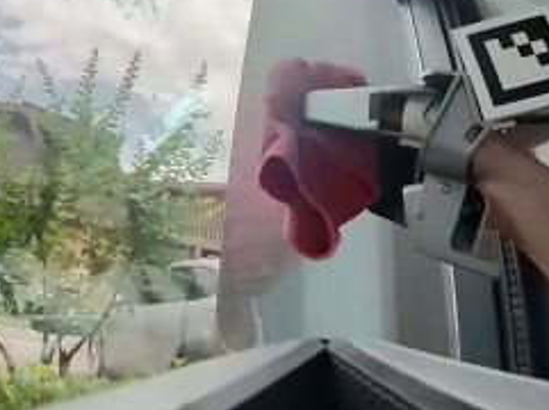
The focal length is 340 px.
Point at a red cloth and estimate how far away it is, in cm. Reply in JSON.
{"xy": [320, 176], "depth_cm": 25.5}
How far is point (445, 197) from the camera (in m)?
0.20
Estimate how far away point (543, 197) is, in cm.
19.4
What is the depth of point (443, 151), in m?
0.19
